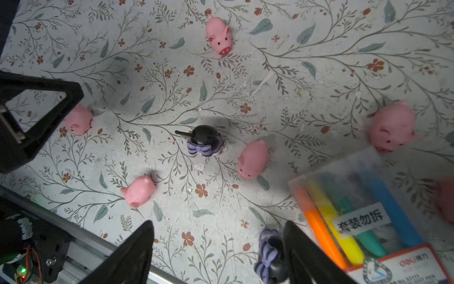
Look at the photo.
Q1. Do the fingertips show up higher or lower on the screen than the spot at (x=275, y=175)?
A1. lower

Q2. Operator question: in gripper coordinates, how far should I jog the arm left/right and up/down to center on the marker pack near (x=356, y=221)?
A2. right: 143 mm, down: 57 mm

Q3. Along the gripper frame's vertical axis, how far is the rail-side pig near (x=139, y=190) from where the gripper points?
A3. down: 69 mm

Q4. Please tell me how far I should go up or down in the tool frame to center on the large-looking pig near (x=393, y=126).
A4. up: 25 mm

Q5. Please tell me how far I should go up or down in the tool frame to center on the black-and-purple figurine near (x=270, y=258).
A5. down: 68 mm

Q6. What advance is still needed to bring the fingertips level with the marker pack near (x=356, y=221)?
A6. 47 mm

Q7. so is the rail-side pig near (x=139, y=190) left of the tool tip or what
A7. yes

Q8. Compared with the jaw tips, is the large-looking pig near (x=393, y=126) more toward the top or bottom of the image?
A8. top

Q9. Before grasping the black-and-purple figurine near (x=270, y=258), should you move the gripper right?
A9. yes

